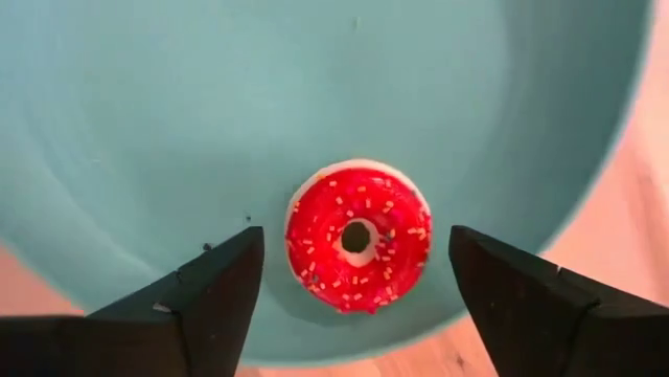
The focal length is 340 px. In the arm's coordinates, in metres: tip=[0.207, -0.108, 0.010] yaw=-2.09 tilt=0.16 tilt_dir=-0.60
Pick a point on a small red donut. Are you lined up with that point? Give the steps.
Small red donut: pixel (358, 249)
Where the gripper would land: (365, 244)
Error right in the image ≈ -0.002 m
Error up in the image ≈ -0.002 m
Image right, in the arm's axes = (cos(yaw), sin(yaw)) = (cos(-2.09), sin(-2.09)) = (-0.496, -0.868)
Image up, in the arm's axes = (-sin(yaw), cos(yaw)) = (0.868, -0.496)
Move = error right × image right + error up × image up = -0.002 × (-0.496, -0.868) + (-0.002) × (0.868, -0.496) = (-0.001, 0.003) m
Goal = tip + move = (0.207, -0.108) + (-0.001, 0.003) = (0.206, -0.105) m
Length of the move = √((-0.001)² + 0.003²) = 0.003 m
Lined up (within 0.02 m)? 0.003 < 0.02, so yes
